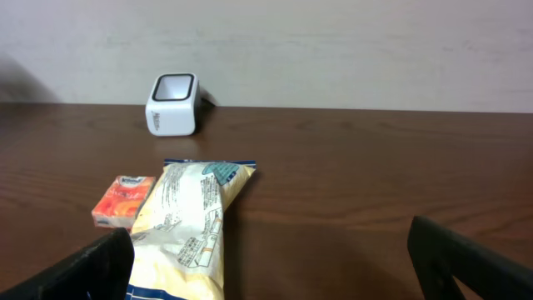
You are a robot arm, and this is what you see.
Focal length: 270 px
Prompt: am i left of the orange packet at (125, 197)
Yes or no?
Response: No.

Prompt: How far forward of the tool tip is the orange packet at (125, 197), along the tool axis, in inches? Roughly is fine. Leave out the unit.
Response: 8

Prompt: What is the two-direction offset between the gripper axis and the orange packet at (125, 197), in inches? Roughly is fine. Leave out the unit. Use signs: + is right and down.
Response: [-7, 4]

